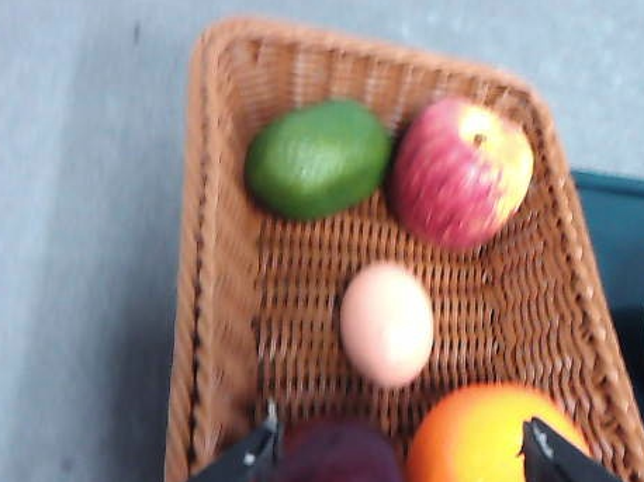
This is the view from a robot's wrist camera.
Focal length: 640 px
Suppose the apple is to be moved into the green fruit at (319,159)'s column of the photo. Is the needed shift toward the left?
Yes.
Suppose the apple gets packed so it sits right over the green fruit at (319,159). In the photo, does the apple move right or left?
Left.
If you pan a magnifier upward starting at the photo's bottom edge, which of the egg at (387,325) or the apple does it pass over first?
The egg.
